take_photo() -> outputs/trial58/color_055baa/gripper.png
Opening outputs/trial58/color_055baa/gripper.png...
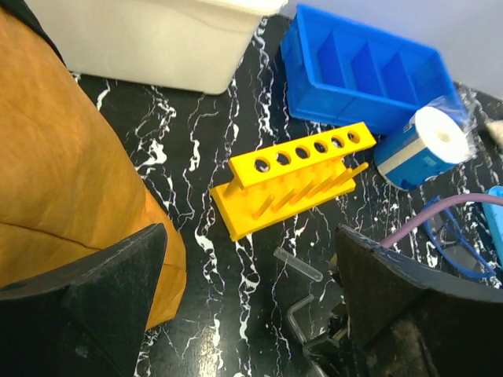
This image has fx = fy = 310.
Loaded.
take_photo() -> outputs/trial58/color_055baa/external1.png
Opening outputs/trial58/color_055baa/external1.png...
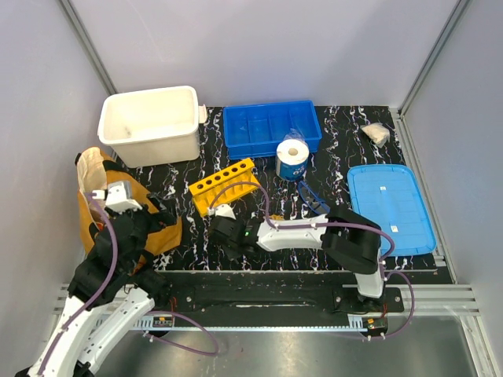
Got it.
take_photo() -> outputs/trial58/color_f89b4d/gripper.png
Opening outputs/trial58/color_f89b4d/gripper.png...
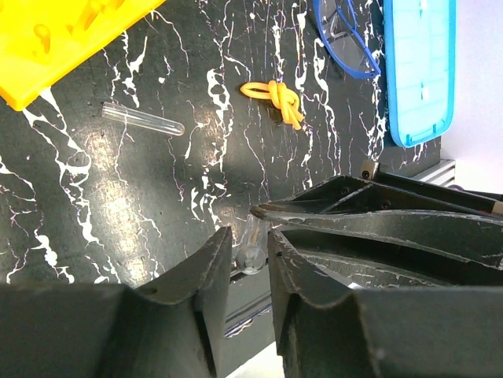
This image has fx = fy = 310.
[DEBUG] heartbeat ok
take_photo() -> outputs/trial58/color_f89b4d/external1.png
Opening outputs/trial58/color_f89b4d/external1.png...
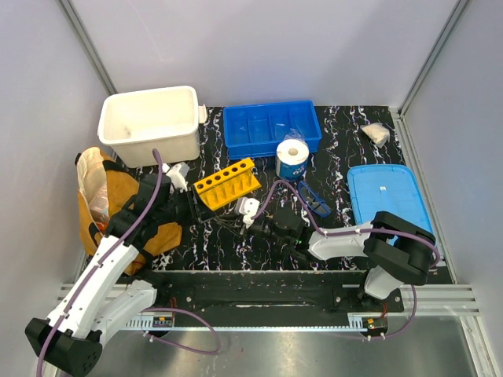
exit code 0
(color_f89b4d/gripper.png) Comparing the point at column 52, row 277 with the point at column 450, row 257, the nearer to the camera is the point at column 450, row 257.
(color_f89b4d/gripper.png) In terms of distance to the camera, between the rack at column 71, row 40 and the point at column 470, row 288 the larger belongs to the rack at column 71, row 40.
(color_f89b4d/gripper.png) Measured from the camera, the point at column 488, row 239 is 14.0 cm away.
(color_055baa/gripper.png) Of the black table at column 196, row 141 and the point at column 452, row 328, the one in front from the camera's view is the point at column 452, row 328.
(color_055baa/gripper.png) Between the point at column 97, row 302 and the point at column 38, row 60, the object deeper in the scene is the point at column 38, row 60.
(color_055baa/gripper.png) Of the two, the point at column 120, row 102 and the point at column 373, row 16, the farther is the point at column 373, row 16.
